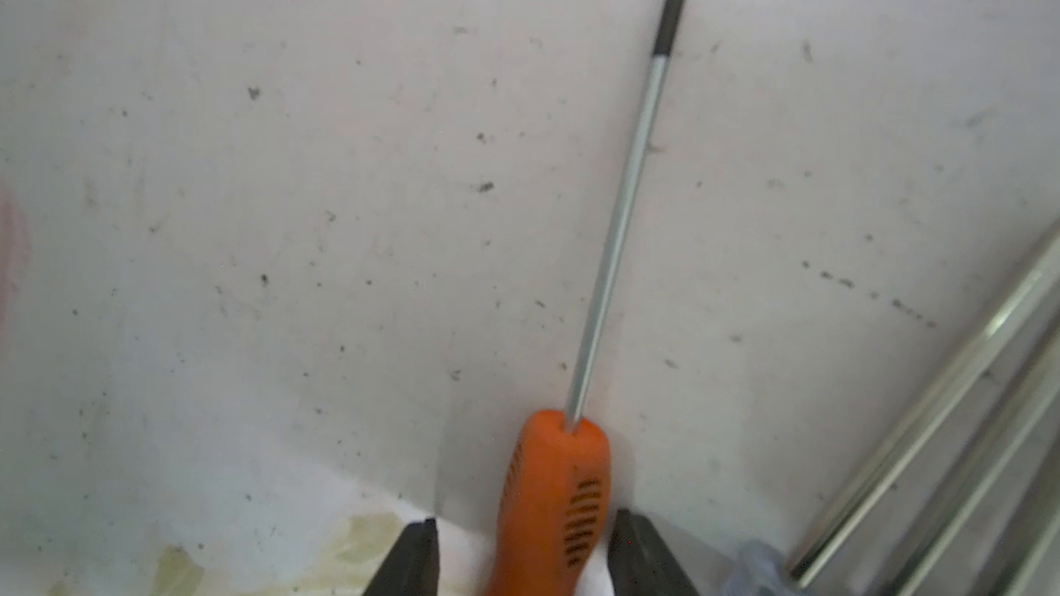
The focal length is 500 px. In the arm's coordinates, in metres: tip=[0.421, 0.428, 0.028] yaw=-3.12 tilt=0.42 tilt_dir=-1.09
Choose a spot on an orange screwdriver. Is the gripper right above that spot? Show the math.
Orange screwdriver: at (547, 522)
Spot straight below the gripper: (522, 550)
Offset right in the picture ≈ 0.005 m
Offset up in the picture ≈ 0.010 m
Picture right, in the arm's axes = (cos(yaw), sin(yaw)) = (cos(-3.12), sin(-3.12)) = (-1.000, -0.022)
Picture up, in the arm's axes = (-sin(yaw), cos(yaw)) = (0.022, -1.000)
Move = offset right × picture right + offset up × picture up = 0.005 × (-1.000, -0.022) + 0.010 × (0.022, -1.000) = (-0.005, -0.010) m
Goal = tip + move = (0.421, 0.428) + (-0.005, -0.010) = (0.416, 0.418) m
Distance to move = √((-0.005)² + (-0.010)²) = 0.011 m
Lined up (within 0.02 m)? 0.011 < 0.02, so yes
